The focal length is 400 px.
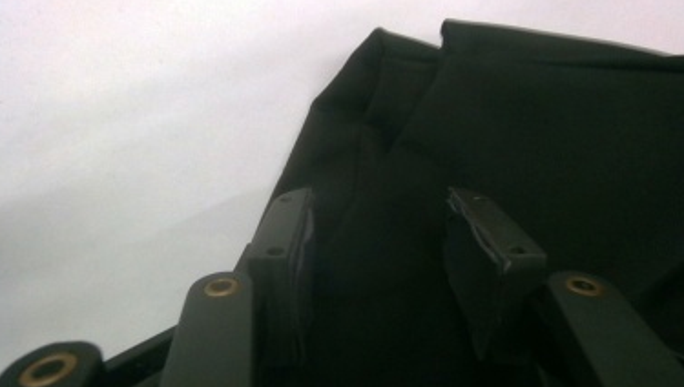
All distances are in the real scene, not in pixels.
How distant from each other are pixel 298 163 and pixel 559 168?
0.279 ft

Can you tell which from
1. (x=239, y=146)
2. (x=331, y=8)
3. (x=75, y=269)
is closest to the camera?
(x=75, y=269)

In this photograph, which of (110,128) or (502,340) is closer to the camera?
(502,340)

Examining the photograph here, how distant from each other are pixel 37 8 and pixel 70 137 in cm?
5.8

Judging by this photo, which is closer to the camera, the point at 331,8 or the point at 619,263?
the point at 619,263

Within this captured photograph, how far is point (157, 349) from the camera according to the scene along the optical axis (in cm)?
6.4

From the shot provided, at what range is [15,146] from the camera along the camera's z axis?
11.5 centimetres

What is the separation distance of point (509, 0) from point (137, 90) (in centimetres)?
15.2

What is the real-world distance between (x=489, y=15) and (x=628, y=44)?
60 millimetres

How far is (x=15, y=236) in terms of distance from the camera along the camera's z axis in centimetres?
10.4

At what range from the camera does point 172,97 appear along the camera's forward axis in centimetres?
12.9

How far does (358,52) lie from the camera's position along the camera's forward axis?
13.5 centimetres

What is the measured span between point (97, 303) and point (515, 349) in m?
0.098

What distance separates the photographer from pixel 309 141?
113 millimetres

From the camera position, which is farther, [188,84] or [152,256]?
[188,84]

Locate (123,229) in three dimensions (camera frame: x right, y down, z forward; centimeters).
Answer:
(-6.0, 1.0, 10.8)

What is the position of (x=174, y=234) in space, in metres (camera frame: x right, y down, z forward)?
(-0.047, 0.011, 0.109)

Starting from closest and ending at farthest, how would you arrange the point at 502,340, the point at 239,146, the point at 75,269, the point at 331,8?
the point at 502,340 < the point at 75,269 < the point at 239,146 < the point at 331,8

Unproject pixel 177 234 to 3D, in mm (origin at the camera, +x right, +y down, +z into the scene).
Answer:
(-46, 11, 109)

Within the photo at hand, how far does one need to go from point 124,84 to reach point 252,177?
0.054 metres

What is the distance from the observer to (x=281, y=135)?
0.125 m

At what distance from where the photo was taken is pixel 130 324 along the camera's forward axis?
0.323 ft

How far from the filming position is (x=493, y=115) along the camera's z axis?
135 mm
